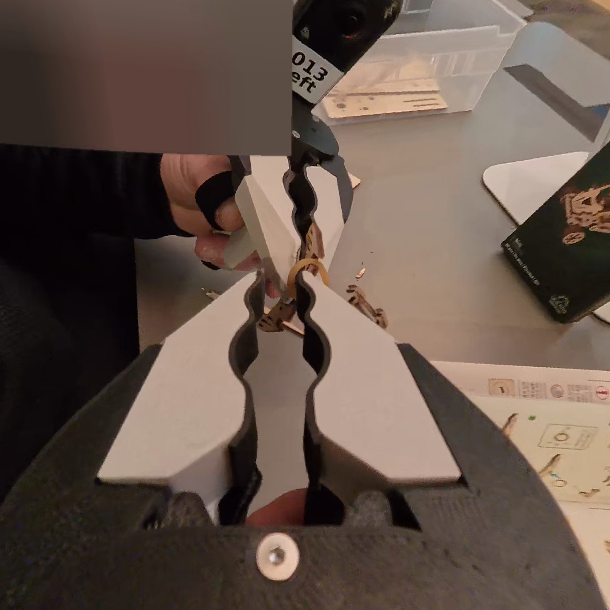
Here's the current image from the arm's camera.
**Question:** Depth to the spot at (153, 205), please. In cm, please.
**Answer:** ~26.7 centimetres.

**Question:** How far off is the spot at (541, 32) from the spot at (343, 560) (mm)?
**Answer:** ~902 millimetres.

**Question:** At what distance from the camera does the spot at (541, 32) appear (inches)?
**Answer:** ~26.3 inches.

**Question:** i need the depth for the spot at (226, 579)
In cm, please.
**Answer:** ~4.6 centimetres.

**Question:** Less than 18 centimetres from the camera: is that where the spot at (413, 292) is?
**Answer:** No.

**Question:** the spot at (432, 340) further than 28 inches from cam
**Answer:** No.

